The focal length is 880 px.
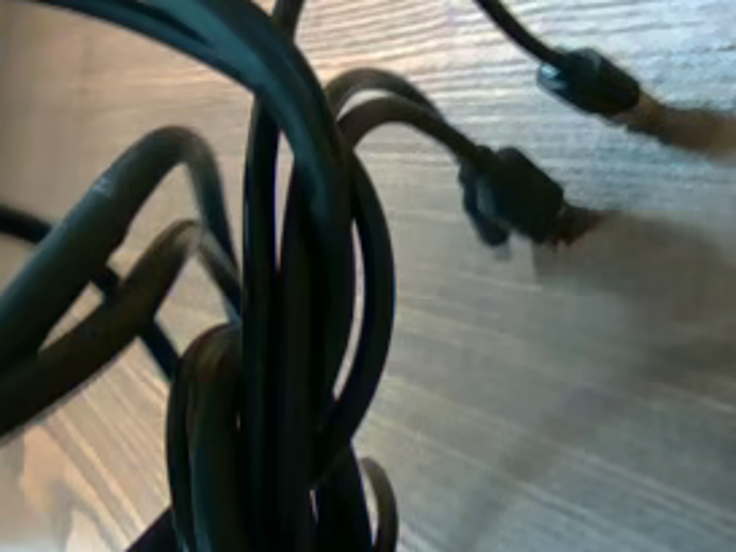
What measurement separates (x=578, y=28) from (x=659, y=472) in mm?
105

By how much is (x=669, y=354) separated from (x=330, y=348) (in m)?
0.098

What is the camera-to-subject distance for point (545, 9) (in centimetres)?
21.9

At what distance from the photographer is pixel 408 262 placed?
25.5cm

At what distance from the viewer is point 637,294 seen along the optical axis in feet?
0.610

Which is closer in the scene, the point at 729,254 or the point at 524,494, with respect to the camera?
the point at 729,254

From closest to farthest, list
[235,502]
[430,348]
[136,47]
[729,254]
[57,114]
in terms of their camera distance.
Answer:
[235,502]
[729,254]
[430,348]
[136,47]
[57,114]

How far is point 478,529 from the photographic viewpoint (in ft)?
0.720

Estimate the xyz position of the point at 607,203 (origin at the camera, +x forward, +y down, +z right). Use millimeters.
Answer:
(195, -16, 54)

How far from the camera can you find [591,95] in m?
0.197

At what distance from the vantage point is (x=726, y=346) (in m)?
0.166

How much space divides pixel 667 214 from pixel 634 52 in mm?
39

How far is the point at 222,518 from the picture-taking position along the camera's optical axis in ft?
0.310

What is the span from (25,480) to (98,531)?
0.166 metres

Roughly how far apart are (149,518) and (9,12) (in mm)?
518

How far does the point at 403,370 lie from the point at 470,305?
3.4cm

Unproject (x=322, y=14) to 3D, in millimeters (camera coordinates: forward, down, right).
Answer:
(313, -90, -15)

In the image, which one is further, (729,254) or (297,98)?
(729,254)

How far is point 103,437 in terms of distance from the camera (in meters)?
0.475

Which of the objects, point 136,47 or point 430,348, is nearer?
point 430,348

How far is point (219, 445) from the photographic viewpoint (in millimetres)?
98

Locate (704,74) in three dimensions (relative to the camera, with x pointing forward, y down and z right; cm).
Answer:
(17.8, -4.1, 6.9)

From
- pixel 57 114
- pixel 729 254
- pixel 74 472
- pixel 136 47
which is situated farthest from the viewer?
pixel 57 114
